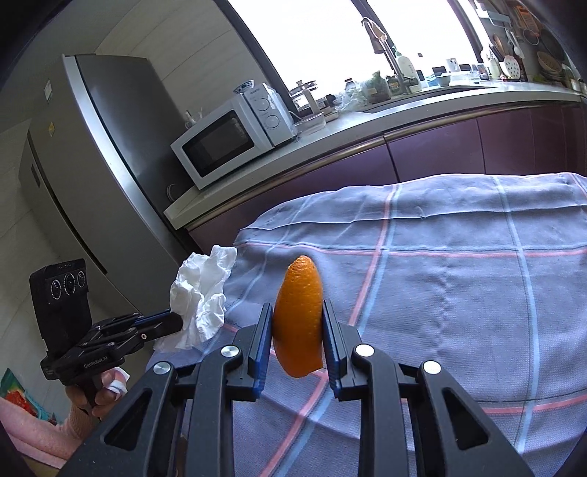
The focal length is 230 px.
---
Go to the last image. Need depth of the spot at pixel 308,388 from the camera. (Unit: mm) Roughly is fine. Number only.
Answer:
167
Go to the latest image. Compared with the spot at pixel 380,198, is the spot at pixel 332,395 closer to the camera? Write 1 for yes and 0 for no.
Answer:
1
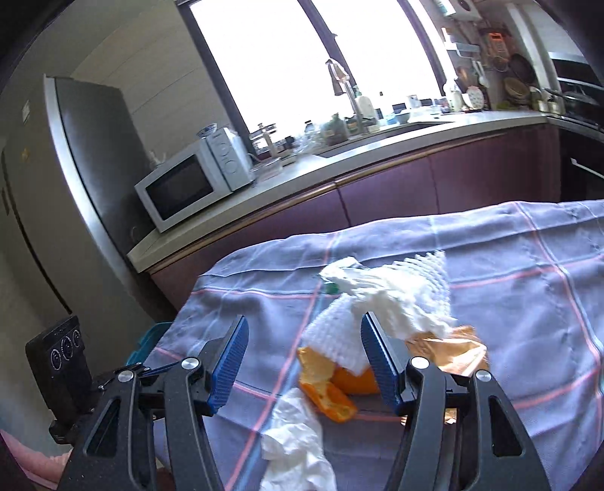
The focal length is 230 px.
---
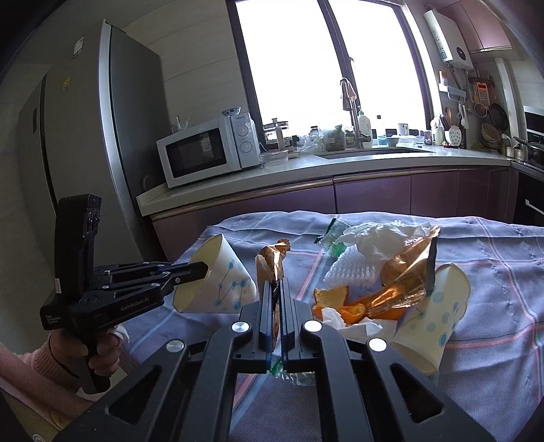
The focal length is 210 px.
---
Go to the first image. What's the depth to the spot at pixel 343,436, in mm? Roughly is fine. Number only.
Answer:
121
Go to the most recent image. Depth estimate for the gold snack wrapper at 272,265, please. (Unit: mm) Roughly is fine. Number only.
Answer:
136
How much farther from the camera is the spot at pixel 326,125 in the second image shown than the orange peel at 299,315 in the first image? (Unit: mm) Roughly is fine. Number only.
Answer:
875
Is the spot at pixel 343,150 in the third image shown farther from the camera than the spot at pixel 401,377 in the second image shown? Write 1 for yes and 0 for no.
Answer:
1
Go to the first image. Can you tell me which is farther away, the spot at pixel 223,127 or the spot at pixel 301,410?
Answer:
spot at pixel 223,127
